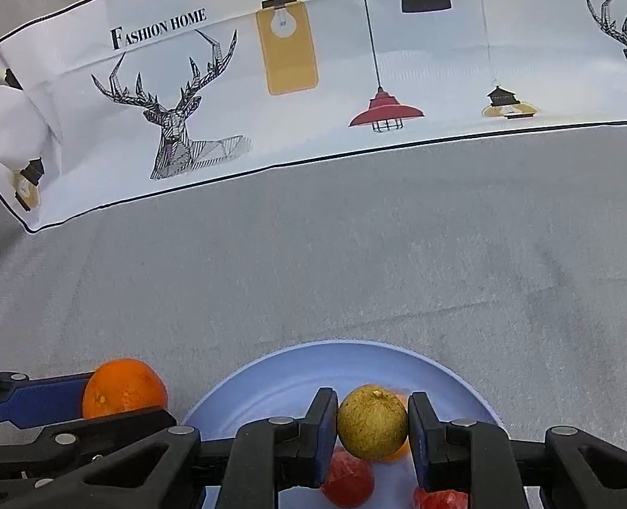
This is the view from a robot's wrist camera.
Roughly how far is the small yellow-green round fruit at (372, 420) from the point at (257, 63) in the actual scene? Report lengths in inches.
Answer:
19.2 inches.
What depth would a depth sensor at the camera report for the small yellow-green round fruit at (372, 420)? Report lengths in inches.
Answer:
4.9 inches.
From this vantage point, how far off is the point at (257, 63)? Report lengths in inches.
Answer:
20.3 inches.
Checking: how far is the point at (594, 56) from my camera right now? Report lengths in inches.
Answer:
17.9 inches.
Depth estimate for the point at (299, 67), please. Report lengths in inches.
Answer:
20.1 inches.
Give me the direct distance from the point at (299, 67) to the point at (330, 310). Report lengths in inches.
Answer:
12.9 inches.
